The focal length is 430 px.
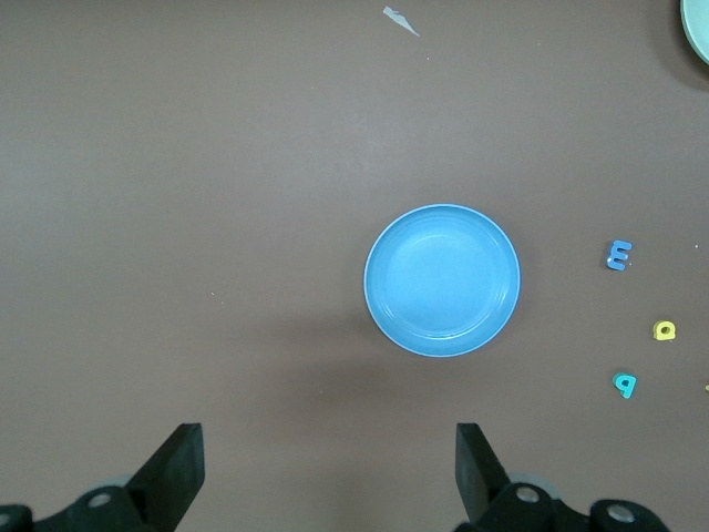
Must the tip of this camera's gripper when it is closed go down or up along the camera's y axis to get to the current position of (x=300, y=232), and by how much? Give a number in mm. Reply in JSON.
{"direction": "up", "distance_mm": 113}

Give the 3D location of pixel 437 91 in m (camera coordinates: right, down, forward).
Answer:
(0.100, -0.228, 0.543)

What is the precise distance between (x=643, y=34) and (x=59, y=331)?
865mm

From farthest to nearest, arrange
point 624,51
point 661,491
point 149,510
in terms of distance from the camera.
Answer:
point 661,491
point 624,51
point 149,510

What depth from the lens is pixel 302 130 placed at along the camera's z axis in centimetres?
55.5

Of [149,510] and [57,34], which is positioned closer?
[149,510]

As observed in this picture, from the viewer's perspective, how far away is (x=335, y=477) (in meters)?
0.610

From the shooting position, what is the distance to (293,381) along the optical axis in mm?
596

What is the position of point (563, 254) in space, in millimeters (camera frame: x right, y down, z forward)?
(269, -22, 559)

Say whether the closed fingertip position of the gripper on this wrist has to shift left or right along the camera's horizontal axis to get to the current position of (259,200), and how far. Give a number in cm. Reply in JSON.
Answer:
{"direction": "left", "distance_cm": 12.0}

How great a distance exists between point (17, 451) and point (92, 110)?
503mm

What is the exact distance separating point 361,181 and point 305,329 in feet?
0.698

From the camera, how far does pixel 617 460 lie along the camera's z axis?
59.0 cm

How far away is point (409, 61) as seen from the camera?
1.771 feet

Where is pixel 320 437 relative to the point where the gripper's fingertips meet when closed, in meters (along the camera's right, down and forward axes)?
(-0.042, 0.172, 0.439)

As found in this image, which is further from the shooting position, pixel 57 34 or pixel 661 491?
pixel 661 491

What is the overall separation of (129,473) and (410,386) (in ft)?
1.404

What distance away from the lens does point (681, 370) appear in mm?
570

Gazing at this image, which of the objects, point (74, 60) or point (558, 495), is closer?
point (74, 60)

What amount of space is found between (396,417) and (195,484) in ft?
1.581

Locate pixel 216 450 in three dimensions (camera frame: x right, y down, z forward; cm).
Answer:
(-20.3, 25.8, 61.3)

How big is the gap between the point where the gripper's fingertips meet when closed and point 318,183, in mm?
437

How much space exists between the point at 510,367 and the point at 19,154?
72.3 cm

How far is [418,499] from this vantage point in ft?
1.995

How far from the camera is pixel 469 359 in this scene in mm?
581

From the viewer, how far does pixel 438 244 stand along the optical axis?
55.9 cm

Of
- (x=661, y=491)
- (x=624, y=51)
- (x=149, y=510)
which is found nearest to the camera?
(x=149, y=510)
